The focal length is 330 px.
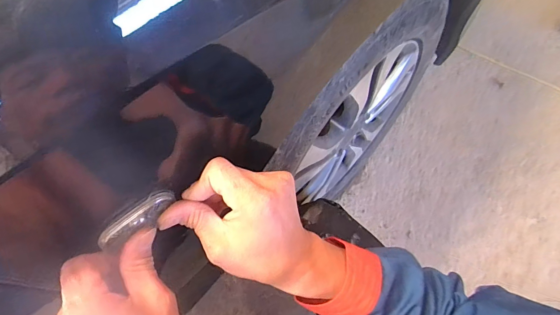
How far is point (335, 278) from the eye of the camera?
312 millimetres

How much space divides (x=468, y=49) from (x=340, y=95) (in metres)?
1.070

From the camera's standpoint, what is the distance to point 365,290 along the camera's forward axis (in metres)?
0.334

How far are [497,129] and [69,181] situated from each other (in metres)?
1.185

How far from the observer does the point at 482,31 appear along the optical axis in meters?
1.201

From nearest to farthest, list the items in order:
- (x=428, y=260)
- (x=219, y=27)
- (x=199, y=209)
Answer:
(x=199, y=209) → (x=219, y=27) → (x=428, y=260)

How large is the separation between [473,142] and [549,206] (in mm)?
278

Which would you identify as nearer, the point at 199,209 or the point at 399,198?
the point at 199,209

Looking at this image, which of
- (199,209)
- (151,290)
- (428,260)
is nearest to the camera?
(151,290)

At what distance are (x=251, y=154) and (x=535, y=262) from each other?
968 millimetres

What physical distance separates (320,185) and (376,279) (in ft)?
1.436

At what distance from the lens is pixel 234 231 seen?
0.870 ft

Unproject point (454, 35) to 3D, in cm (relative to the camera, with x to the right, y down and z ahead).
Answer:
(43.8, -30.6, 83.0)

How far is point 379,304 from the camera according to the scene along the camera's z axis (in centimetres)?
34.3

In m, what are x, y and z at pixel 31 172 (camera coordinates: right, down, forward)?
(-0.214, 0.013, 0.285)

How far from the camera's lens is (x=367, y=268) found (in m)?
0.344

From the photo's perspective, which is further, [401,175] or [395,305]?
[401,175]

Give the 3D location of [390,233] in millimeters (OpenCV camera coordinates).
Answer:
(313, 215, 938)

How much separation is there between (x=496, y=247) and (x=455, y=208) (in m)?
0.148

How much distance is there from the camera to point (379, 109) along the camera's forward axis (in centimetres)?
76.3

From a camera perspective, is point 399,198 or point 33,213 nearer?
point 33,213

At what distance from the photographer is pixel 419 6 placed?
50.1 centimetres

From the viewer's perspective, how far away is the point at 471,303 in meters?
0.342
